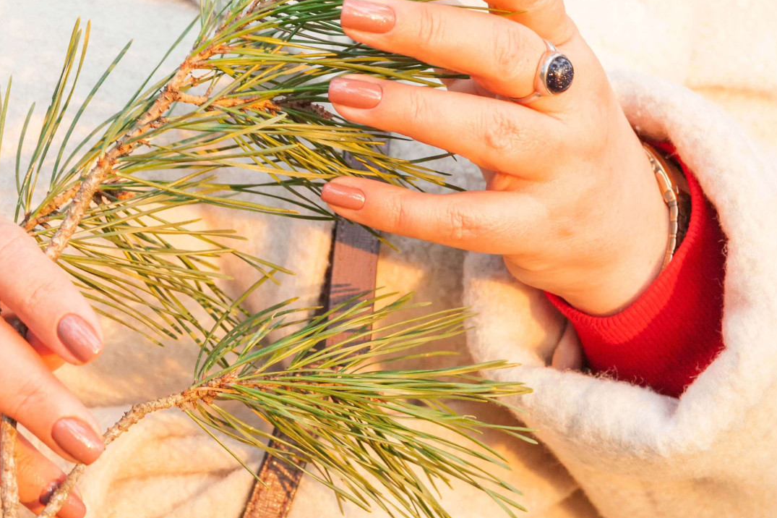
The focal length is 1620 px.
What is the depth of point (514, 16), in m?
0.432
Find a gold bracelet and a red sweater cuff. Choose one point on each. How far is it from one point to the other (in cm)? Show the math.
Gold bracelet: at (671, 199), depth ≈ 50.5 cm
Red sweater cuff: at (663, 312), depth ≈ 50.4 cm
Gap across the image ≈ 3.6 cm
Depth gap = 50.5 - 50.4 = 0.1 cm
Distance = sqrt(gap across the image^2 + depth gap^2) = sqrt(3.6^2 + 0.1^2) = 3.6 cm
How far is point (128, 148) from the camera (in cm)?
41.0
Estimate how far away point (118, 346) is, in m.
0.559
